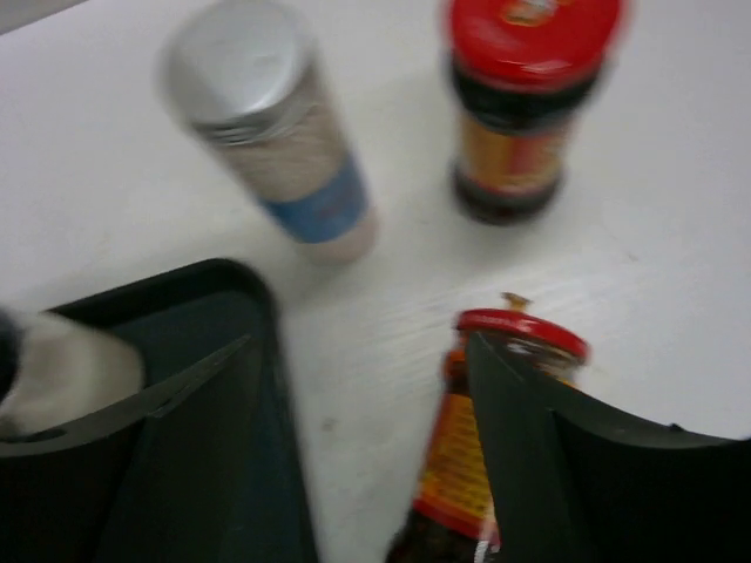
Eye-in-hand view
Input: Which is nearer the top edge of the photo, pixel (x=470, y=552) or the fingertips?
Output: The fingertips.
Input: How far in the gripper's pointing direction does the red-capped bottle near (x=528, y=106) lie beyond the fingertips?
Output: Around 8.6cm.
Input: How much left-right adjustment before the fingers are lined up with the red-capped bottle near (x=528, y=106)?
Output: Right by 6.4cm.
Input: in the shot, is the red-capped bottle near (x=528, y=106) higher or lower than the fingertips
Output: Higher.
